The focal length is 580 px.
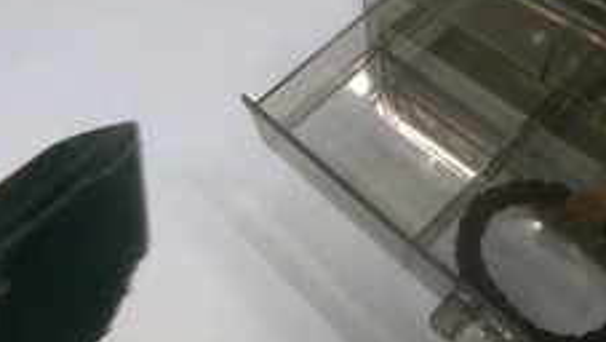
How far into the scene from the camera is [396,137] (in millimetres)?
264

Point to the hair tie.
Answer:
(556, 273)

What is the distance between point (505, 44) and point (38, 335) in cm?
16.1

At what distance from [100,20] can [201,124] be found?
102mm

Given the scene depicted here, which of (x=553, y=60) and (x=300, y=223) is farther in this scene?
(x=300, y=223)

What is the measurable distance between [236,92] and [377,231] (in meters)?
0.132

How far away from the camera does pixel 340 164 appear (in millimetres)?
262

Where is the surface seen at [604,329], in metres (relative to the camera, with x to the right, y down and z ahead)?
(0.086, 0.046, 0.163)

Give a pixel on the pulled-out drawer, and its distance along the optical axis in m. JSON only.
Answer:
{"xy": [372, 153], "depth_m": 0.262}

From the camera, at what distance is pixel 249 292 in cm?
23.7

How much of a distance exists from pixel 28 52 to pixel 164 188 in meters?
0.127

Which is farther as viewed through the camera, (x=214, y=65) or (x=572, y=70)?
(x=214, y=65)

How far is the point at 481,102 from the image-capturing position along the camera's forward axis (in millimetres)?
216

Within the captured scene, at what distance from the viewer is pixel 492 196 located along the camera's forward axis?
19.4cm

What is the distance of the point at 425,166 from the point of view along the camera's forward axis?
0.254 metres

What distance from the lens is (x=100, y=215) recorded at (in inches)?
3.09

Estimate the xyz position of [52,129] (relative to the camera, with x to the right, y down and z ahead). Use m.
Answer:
(-0.121, -0.021, 0.295)

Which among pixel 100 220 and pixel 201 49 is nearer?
pixel 100 220

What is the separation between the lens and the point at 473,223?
189mm
